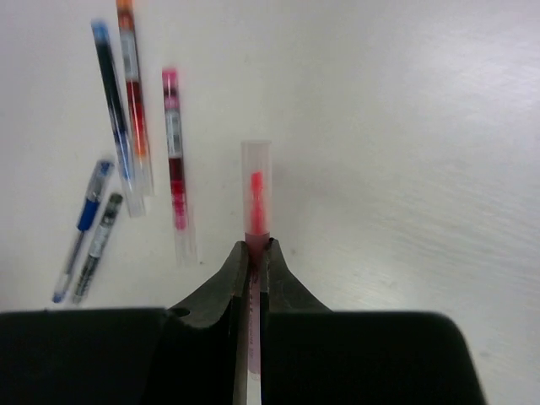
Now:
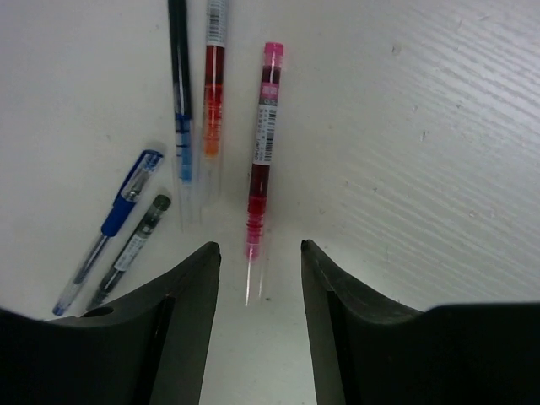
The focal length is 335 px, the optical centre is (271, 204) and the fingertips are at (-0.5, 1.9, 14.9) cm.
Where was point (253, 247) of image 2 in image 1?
[180, 220]
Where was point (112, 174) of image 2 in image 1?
[80, 183]
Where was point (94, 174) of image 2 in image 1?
[67, 185]
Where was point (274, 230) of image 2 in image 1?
[194, 205]
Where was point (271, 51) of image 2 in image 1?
[166, 75]
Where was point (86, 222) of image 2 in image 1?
[67, 223]
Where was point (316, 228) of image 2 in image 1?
[222, 199]
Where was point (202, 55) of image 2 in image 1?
[125, 85]
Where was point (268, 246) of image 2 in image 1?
[192, 217]
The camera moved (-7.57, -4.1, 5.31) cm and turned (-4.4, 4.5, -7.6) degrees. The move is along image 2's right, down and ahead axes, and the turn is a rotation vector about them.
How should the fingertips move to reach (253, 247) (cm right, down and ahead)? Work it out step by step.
Same point in image 1: (180, 220)
Lens distortion: small
With the camera's turn undone = (180, 220) rotated by (4.4, -4.5, 7.6) degrees = (151, 180)
Shift in x = 151 − 253 = -102 px
Pixels from centre = 151 − 271 = -120 px
Depth = (focal length × move right − pixels from centre × move ahead) ÷ shift = (335 × (-7.57) − (-120) × 5.31) ÷ (-102) = (-2535.95 − (-637.2)) ÷ (-102) = -1898.75 ÷ (-102) = 18.6 cm
Right of the camera = (x − centre x) × depth ÷ focal length = (253 − 271) × 18.6 ÷ 335 = -1.0 cm
Down from the camera = (y − centre y) × depth ÷ focal length = (247 − 204) × 18.6 ÷ 335 = 2.4 cm
Offset = (right, down, depth) − fingertips = (-1.0, 2.4, 18.6) − (-0.5, 1.9, 14.9) = (-0.5, 0.5, 3.7) cm
If I closed now, would that point be between the fingertips? no
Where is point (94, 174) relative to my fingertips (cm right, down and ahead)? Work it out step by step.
Same point in image 1: (67, 185)
Lens distortion: small
With the camera's turn undone = (67, 185) rotated by (4.4, -4.5, 7.6) degrees = (33, 127)
Shift in x = 33 − 94 = -61 px
Pixels from centre = 33 − 271 = -238 px
Depth = (focal length × move right − pixels from centre × move ahead) ÷ shift = (335 × (-7.57) − (-238) × 5.31) ÷ (-61) = (-2535.95 − (-1263.78)) ÷ (-61) = -1272.17 ÷ (-61) = 20.9 cm
Right of the camera ≈ -11.2 cm
Down from the camera ≈ -1.9 cm
Offset = (right, down, depth) − fingertips = (-11.2, -1.9, 20.9) − (-0.5, 1.9, 14.9) = (-10.7, -3.8, 6.0) cm
If I closed now, would that point be between the fingertips? no
